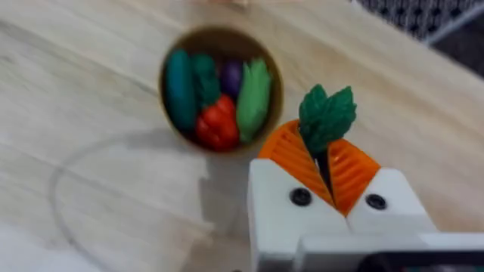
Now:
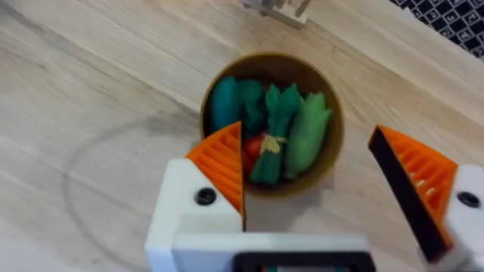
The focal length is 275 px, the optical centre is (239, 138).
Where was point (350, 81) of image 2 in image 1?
[293, 55]
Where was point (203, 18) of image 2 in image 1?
[157, 7]
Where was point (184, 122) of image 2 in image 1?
[148, 101]
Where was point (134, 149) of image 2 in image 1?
[104, 128]
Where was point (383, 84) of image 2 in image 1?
[321, 56]
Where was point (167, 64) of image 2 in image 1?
[127, 50]
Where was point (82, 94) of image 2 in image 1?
[50, 82]
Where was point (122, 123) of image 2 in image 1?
[90, 106]
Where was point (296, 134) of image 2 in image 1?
[244, 98]
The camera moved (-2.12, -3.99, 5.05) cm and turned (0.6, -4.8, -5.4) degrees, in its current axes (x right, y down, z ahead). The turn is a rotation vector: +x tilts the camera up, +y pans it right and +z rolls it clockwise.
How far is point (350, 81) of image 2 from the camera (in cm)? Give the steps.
Same point in image 1: (293, 55)
Lens distortion: small
With the camera's turn undone = (293, 55) rotated by (-0.6, 4.8, 5.4) degrees = (325, 63)
Parallax in x = 325 - 350 = -25 px
Pixels from centre = 325 - 239 = 86 px
Depth = (focal length * move right - pixels from centre * move ahead) / parallax = (275 * (-2.12) - 86 * 5.05) / (-25) = (-583 - 434.3) / (-25) = -1017.3 / (-25) = 40.7 cm
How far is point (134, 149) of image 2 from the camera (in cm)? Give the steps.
Same point in image 1: (104, 128)
Lens distortion: small
With the camera's turn undone = (104, 128) rotated by (-0.6, 4.8, 5.4) degrees = (133, 120)
Parallax in y = 120 - 149 = -29 px
Pixels from centre = 120 - 138 = -18 px
Depth = (focal length * move down - pixels from centre * move ahead) / parallax = (275 * (-3.99) - (-18) * 5.05) / (-29) = (-1097.25 - (-90.9)) / (-29) = -1006.35 / (-29) = 34.7 cm
